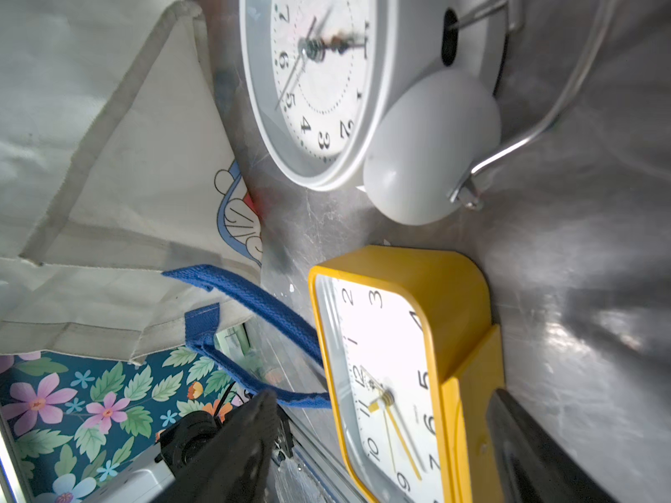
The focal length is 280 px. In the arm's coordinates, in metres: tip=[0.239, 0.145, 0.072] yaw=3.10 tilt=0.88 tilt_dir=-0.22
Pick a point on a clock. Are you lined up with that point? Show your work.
Clock: at (386, 369)
Going straight down, the gripper lands at: (479, 329)
Offset right in the image ≈ -0.028 m
Offset up in the image ≈ -0.022 m
Image right, in the arm's axes = (cos(yaw), sin(yaw)) = (cos(3.10), sin(3.10)) = (-0.999, 0.042)
Image up, in the arm's axes = (-sin(yaw), cos(yaw)) = (-0.042, -0.999)
Move = offset right * image right + offset up * image up = -0.028 * (-0.999, 0.042) + (-0.022) * (-0.042, -0.999) = (0.029, 0.021) m
Target = tip + move = (0.239, 0.145) + (0.029, 0.021) = (0.268, 0.166) m
Length of the move = sqrt(0.029^2 + 0.021^2) = 0.036 m
Lined up (within 0.02 m)? 0.036 >= 0.02, so no
